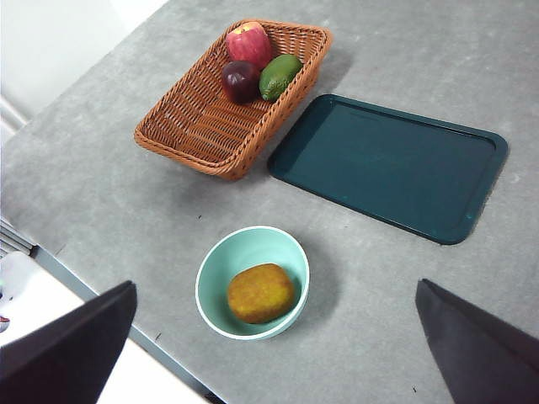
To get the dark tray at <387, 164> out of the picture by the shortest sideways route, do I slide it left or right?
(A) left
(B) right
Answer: B
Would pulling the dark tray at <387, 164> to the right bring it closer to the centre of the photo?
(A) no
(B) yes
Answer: A
